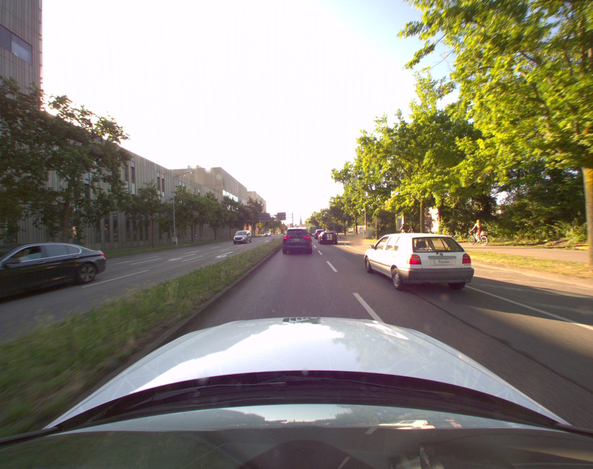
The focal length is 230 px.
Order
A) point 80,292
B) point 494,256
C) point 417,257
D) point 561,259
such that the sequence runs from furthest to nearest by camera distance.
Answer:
point 494,256 > point 561,259 > point 80,292 > point 417,257

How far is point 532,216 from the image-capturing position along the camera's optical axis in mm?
14619

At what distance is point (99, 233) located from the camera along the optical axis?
92.5ft

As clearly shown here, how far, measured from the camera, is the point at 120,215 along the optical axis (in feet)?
103

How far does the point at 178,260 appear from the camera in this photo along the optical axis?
1410 cm

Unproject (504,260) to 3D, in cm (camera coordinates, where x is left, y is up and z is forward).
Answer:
(-849, -105, 951)

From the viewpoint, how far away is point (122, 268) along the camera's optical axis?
1194 centimetres

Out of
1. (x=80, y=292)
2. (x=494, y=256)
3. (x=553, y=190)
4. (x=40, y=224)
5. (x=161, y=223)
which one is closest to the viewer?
(x=80, y=292)

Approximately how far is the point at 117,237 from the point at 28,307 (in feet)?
102

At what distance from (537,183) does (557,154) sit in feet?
34.0

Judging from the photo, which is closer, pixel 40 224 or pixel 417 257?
pixel 417 257

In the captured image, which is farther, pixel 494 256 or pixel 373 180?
pixel 373 180

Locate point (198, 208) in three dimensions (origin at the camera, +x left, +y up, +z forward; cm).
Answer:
(1528, 409, 3648)

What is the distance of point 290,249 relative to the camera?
14.5m

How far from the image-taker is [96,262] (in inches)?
335

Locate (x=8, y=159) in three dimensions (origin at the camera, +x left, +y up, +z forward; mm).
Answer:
(17600, 4493, 14325)

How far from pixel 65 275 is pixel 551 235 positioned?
23632 millimetres

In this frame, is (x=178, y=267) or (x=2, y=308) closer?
(x=2, y=308)

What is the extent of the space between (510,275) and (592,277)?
163cm

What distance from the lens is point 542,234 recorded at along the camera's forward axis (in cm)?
1402

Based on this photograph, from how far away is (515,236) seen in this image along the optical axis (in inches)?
615

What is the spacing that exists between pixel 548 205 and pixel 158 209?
33.2m

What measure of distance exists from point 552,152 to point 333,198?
40558mm
